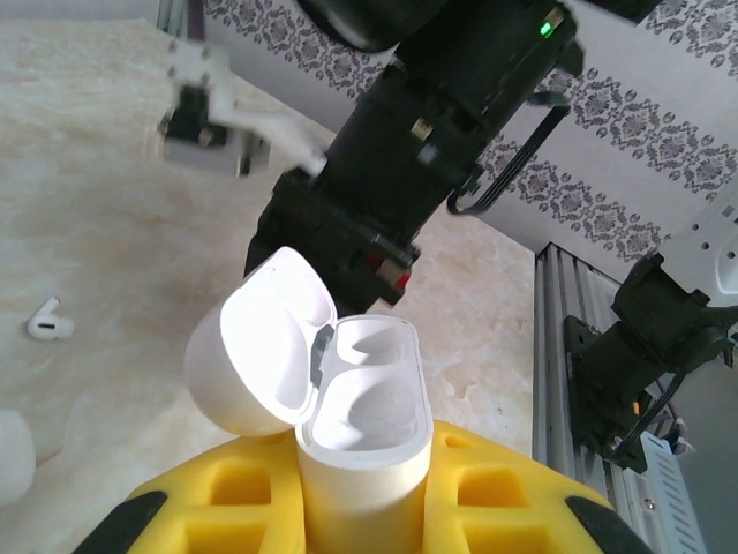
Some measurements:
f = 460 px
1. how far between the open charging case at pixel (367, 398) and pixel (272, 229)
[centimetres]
~12.6 cm
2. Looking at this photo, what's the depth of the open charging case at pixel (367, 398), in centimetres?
~7.6 cm
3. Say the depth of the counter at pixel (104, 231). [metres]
~0.341 m
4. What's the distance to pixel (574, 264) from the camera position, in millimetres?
~710 mm
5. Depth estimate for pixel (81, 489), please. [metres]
~0.213 m
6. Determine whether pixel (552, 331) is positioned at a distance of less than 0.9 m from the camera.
yes
